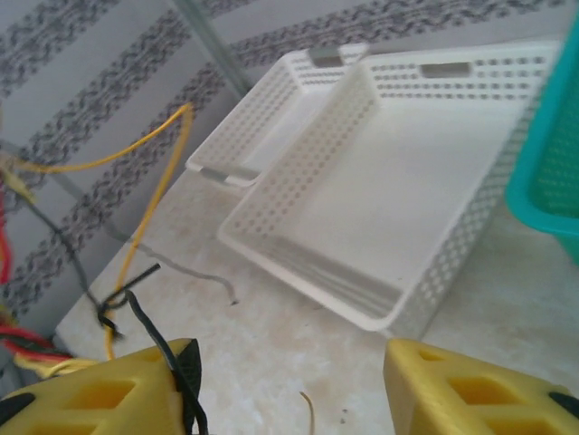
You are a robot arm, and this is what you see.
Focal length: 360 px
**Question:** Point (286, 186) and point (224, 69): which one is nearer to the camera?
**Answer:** It's point (286, 186).

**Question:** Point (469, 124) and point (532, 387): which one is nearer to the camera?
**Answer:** It's point (532, 387).

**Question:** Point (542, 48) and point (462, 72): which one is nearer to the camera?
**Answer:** It's point (542, 48).

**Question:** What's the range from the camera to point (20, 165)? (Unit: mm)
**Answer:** It's about 636 millimetres away.

